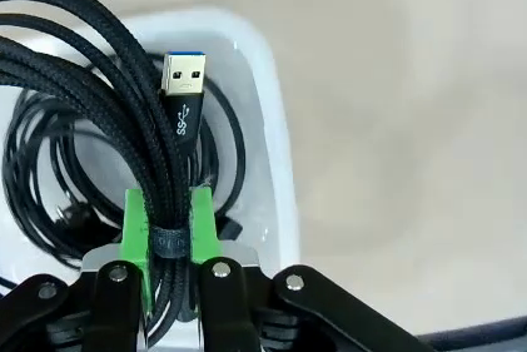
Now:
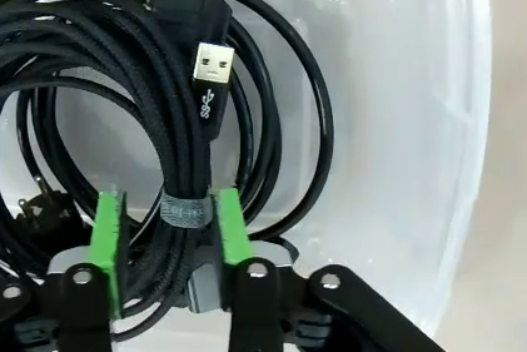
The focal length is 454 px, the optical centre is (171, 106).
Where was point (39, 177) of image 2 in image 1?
[68, 192]
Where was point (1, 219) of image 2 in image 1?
[45, 222]
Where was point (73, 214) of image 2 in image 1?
[92, 215]
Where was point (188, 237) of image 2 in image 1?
moved
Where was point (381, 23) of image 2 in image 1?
[279, 67]
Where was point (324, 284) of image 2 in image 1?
on the gripper
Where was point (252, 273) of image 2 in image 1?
on the gripper
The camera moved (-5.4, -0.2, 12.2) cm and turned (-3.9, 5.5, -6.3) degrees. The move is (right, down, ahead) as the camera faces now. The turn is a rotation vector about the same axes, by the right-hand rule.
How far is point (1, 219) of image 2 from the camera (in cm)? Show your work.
Same point in image 1: (45, 222)
Lens distortion: too large to triangulate
Depth by eye ~ 22.3 cm
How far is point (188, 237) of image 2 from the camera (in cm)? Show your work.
Same point in image 1: it moved, so can't triangulate
Depth by eye ~ 17.1 cm
